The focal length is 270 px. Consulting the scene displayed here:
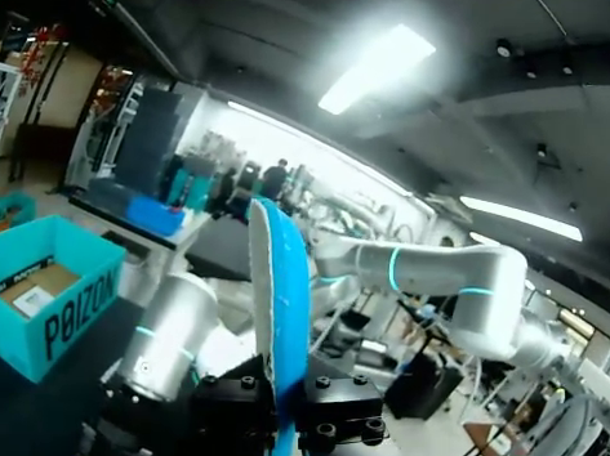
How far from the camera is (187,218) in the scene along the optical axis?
1.711m

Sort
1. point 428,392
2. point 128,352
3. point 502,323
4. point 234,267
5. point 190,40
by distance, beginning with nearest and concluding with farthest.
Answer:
point 128,352 → point 502,323 → point 234,267 → point 428,392 → point 190,40

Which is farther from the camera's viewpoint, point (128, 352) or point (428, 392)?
point (428, 392)

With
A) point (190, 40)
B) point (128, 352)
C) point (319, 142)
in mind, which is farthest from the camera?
point (319, 142)

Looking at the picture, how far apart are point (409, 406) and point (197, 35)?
540.1 cm

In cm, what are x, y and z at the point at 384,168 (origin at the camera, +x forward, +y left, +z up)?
(482.7, -148.1, 112.3)

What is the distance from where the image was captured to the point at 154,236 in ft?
4.091

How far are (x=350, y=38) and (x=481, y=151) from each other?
215.4cm

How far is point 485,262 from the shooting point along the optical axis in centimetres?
36.0

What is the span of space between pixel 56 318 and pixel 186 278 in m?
0.285

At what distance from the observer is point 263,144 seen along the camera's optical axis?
15.057 feet

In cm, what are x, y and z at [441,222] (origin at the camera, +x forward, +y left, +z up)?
(504.8, -277.2, 17.1)

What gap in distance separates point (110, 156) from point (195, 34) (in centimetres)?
232.5

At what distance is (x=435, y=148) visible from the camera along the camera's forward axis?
12.361 ft

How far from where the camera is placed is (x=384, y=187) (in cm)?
492.1

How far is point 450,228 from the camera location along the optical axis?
507.5cm

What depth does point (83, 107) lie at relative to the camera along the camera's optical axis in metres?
2.842

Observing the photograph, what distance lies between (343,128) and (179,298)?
15.602ft

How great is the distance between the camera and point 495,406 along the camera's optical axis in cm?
234.0

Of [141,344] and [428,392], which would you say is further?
[428,392]

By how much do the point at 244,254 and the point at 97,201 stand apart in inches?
39.46

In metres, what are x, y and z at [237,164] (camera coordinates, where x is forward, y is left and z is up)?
(4.365, 1.096, 1.078)

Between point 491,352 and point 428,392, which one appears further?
point 428,392
